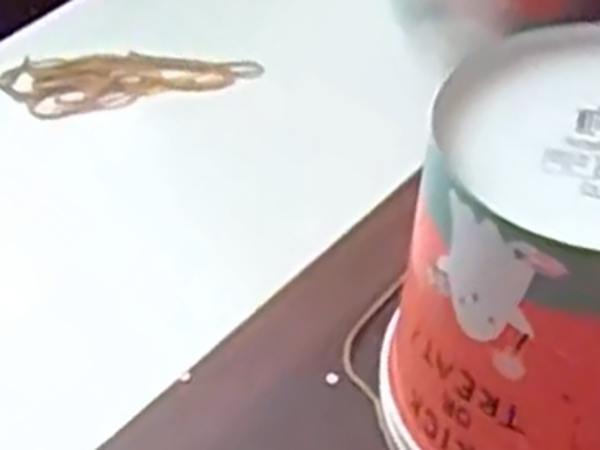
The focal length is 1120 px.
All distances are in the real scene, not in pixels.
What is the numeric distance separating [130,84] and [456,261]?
14.10 inches

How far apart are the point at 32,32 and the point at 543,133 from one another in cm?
42.6

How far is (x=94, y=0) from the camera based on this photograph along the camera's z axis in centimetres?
76.1

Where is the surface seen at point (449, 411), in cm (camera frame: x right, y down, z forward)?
(5.7, 7.2, 42.7)

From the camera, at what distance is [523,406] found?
401mm

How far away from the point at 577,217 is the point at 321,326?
182mm

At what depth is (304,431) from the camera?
19.11 inches

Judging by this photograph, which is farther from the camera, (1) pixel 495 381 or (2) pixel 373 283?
(2) pixel 373 283

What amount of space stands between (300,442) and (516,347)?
13.4cm

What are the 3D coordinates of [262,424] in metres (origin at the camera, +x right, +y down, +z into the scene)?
(-0.017, 0.087, 0.489)

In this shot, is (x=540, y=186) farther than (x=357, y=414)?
No

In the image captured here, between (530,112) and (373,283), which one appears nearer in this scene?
(530,112)

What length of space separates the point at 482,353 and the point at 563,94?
106mm

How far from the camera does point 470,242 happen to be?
38.1 cm

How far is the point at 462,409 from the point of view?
1.382ft

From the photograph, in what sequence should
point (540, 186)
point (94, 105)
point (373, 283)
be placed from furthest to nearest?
point (94, 105) → point (373, 283) → point (540, 186)

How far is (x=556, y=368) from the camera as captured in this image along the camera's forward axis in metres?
0.385

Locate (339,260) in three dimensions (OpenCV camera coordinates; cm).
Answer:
(2.0, 1.8, 55.2)

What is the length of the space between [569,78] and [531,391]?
12.5 cm

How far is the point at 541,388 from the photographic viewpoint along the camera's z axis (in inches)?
15.51

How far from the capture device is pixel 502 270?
14.68 inches

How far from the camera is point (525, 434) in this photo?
411mm

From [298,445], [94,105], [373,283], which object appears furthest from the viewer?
[94,105]
